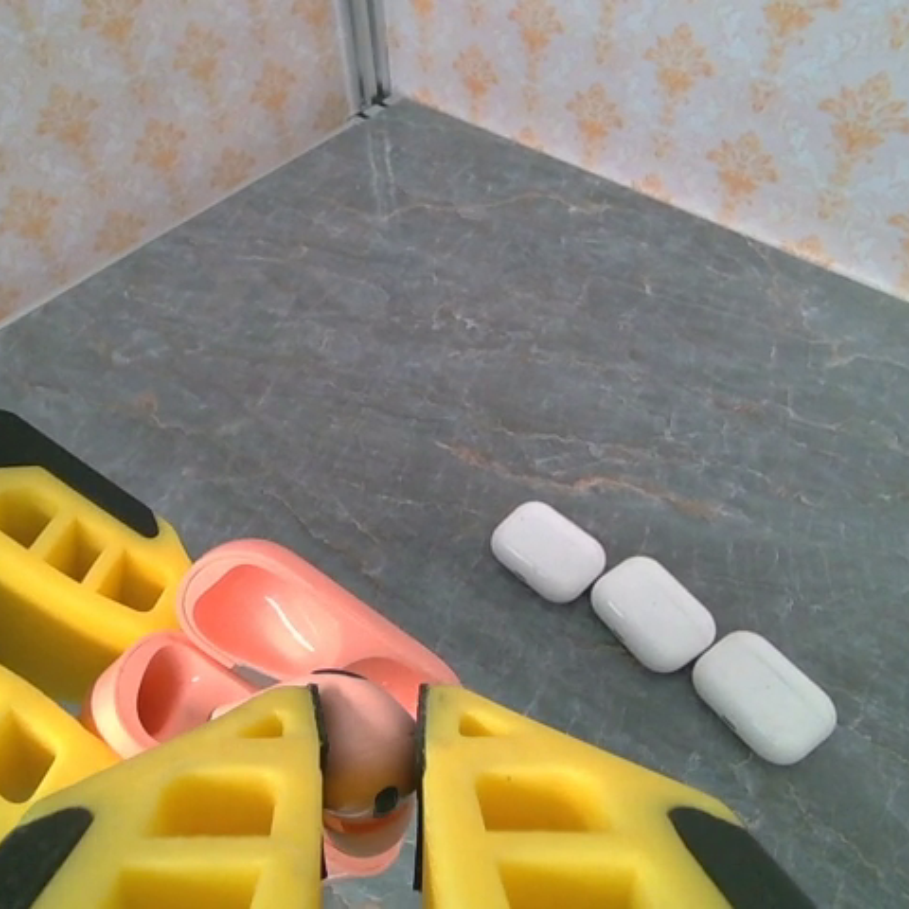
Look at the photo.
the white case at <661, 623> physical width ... 0.057 metres
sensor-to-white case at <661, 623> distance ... 0.373 metres
